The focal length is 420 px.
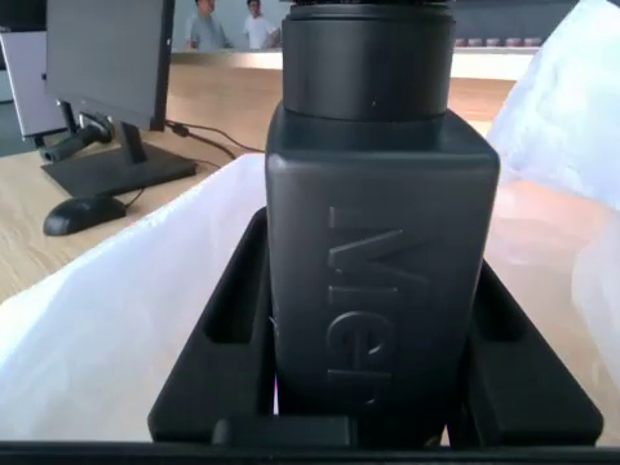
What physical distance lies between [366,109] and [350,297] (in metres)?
0.032

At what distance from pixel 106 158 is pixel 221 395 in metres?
0.762

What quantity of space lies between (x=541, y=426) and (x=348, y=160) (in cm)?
5.1

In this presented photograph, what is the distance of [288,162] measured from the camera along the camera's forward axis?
0.208ft

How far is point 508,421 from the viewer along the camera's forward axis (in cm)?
6.5

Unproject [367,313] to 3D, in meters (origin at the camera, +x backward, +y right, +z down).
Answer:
(-0.073, 0.010, 0.014)

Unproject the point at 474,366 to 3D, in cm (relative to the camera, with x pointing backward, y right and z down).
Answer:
(-7.8, 3.1, 2.5)

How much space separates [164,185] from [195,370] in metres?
0.590

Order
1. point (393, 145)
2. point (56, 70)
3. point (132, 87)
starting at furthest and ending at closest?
point (56, 70)
point (132, 87)
point (393, 145)

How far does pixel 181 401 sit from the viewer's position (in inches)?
2.73

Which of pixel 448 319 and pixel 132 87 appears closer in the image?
pixel 448 319

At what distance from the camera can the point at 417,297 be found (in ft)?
0.236

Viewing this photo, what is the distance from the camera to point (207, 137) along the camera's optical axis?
0.751m

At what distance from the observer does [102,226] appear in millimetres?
499

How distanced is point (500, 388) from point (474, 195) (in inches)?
1.34

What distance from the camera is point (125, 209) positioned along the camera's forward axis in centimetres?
54.4

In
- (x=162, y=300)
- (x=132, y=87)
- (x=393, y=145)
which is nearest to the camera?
(x=393, y=145)

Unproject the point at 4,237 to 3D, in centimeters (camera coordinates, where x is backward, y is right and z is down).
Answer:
(-48.9, -35.2, 0.5)

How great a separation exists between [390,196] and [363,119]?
0.62 inches

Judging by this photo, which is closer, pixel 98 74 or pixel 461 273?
pixel 461 273

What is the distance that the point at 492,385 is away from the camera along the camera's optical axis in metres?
0.072

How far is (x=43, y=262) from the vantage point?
0.425 meters

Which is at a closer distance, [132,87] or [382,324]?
[382,324]
